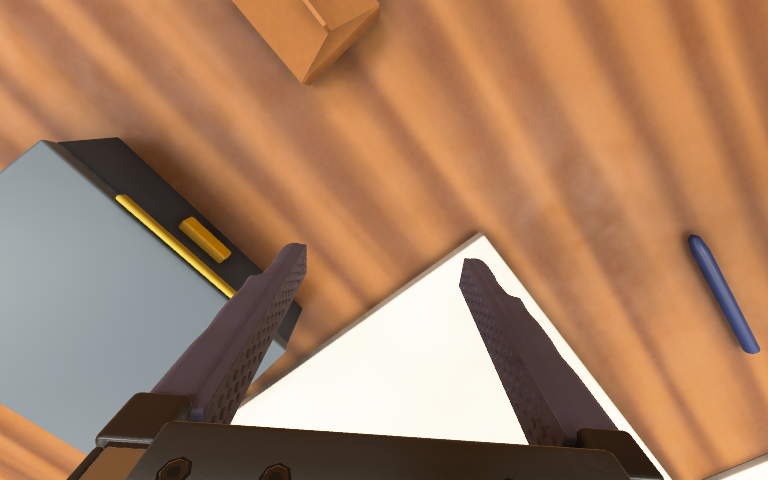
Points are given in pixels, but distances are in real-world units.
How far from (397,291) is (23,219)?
254 millimetres

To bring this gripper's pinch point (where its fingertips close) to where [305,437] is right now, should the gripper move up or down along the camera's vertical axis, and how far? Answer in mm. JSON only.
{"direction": "down", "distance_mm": 21}

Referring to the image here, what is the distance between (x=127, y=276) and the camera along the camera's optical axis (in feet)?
0.68

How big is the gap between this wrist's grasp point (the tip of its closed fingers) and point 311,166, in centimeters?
12.4

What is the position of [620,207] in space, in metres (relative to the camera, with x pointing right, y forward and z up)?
(0.193, 0.261, 0.027)

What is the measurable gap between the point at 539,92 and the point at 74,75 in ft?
1.10

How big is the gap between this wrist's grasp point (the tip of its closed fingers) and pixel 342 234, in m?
0.11

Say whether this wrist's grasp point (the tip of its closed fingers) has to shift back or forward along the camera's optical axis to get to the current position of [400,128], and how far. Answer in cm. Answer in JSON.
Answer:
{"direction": "forward", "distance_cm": 7.3}

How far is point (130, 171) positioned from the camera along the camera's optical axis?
232 mm

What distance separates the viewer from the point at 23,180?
0.616 ft

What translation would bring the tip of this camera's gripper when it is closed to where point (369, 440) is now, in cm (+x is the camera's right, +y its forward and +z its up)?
(-0.3, -11.2, -2.2)

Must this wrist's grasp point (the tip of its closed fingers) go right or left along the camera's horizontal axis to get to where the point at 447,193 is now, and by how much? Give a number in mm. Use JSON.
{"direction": "right", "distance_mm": 51}

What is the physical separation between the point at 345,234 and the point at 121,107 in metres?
0.19

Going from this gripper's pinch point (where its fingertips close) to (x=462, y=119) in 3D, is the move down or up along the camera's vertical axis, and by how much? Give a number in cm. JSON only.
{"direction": "up", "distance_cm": 10.3}

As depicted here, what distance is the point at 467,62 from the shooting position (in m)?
0.22

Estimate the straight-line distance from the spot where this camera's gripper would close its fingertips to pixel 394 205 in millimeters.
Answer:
104

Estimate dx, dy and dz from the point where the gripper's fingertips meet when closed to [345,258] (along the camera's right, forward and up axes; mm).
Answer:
(-34, 113, -3)

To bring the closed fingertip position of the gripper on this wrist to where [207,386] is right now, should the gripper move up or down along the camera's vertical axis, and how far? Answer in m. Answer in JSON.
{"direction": "down", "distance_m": 0.022}

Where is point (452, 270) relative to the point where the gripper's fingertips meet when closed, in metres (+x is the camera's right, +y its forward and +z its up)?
(0.058, 0.102, -0.012)

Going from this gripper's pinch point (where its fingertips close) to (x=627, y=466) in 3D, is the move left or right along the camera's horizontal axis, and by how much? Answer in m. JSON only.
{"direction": "right", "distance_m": 0.049}
